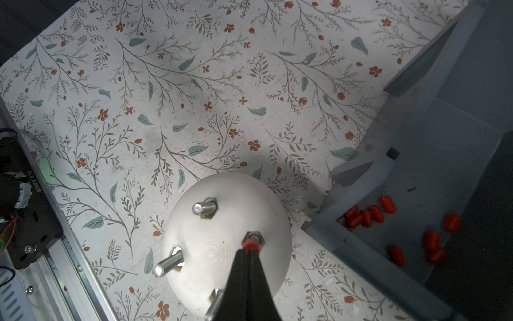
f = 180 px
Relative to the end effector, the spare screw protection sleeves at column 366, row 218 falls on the right.
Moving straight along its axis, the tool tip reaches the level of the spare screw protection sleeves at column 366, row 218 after 97 millimetres.
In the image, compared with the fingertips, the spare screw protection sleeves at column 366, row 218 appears higher.
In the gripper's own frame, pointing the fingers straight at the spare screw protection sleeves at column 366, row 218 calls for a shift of 137 millimetres to the right and 66 millimetres down.
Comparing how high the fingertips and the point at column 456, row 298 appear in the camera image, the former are higher.
